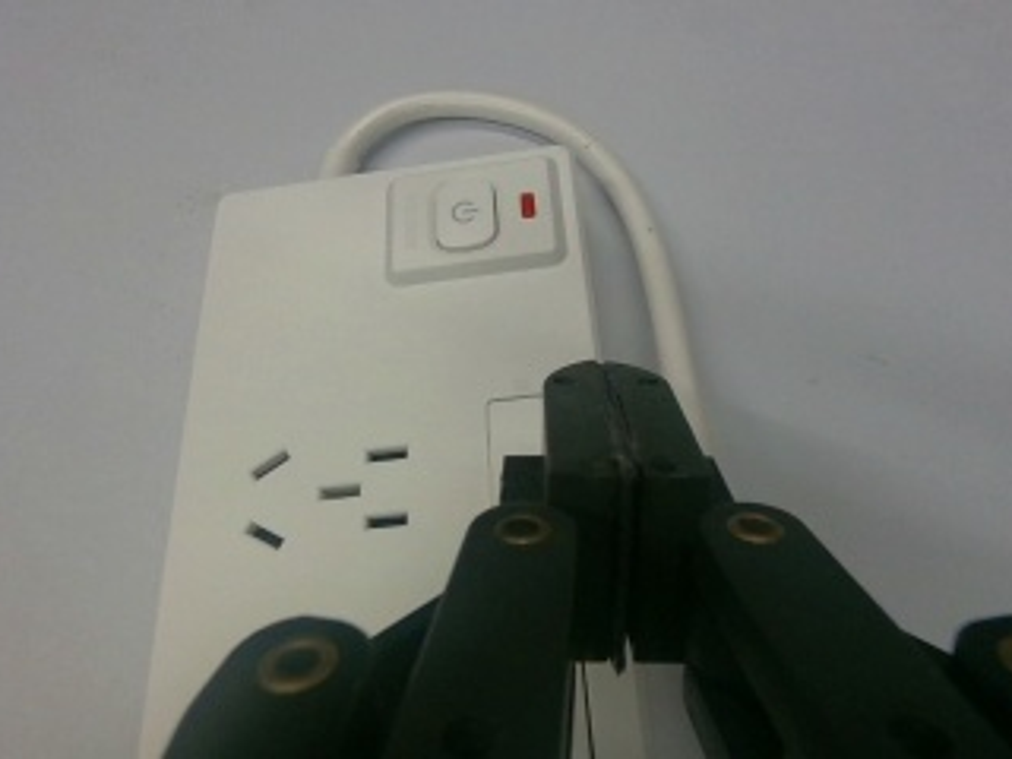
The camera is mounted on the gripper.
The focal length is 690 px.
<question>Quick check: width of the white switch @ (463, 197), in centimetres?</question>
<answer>1.3cm</answer>
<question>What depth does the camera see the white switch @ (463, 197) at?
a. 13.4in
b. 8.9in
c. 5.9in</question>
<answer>c</answer>
